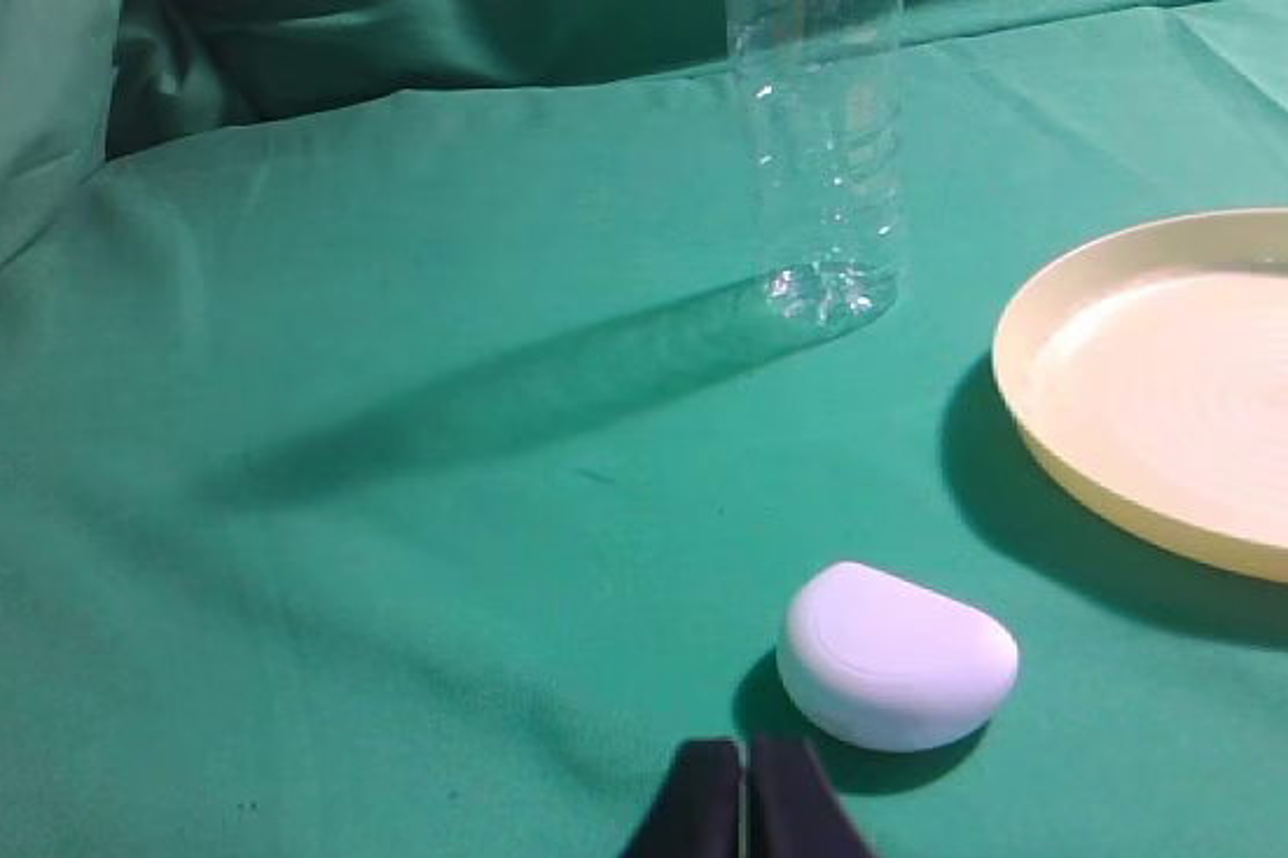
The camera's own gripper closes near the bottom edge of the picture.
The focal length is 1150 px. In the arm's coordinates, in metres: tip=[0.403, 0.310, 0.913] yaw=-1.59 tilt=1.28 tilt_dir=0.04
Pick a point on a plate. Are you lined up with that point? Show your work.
Plate: at (1268, 396)
Going straight down, the gripper lands: below the image
Gap right in the image ≈ 0.144 m
Gap up in the image ≈ 0.234 m
Image right, in the arm's axes = (cos(yaw), sin(yaw)) = (cos(-1.59), sin(-1.59)) = (-0.019, -1.000)
Image up, in the arm's axes = (-sin(yaw), cos(yaw)) = (1.000, -0.019)
Move = gap right · image right + gap up · image up = 0.144 · (-0.019, -1.000) + 0.234 · (1.000, -0.019) = (0.231, -0.148) m
Goal = tip + move = (0.403, 0.310) + (0.231, -0.148) = (0.634, 0.162) m
Distance to move = √(0.231² + (-0.148)²) = 0.274 m
Lined up (within 0.02 m)? 0.274 ≥ 0.02, so no
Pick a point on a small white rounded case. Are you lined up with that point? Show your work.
Small white rounded case: at (894, 655)
Going straight down, the gripper lands: below the image
Gap right in the image ≈ 0.018 m
Gap up in the image ≈ 0.119 m
Image right, in the arm's axes = (cos(yaw), sin(yaw)) = (cos(-1.59), sin(-1.59)) = (-0.019, -1.000)
Image up, in the arm's axes = (-sin(yaw), cos(yaw)) = (1.000, -0.019)
Move = gap right · image right + gap up · image up = 0.018 · (-0.019, -1.000) + 0.119 · (1.000, -0.019) = (0.119, -0.020) m
Goal = tip + move = (0.403, 0.310) + (0.119, -0.020) = (0.522, 0.290) m
Distance to move = √(0.119² + (-0.020)²) = 0.121 m
Lined up (within 0.02 m)? 0.121 ≥ 0.02, so no
